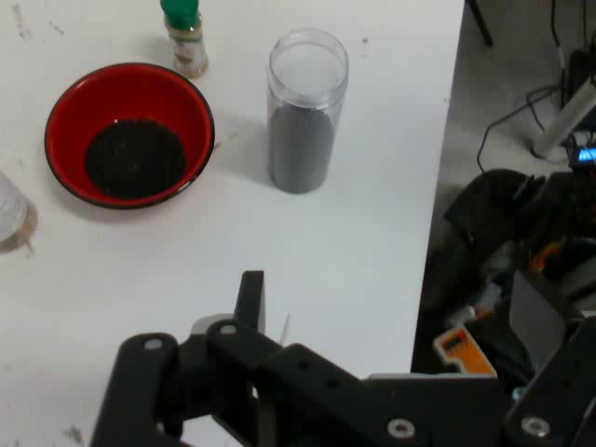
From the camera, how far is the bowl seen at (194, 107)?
557 mm or so.
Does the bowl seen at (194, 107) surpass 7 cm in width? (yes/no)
yes
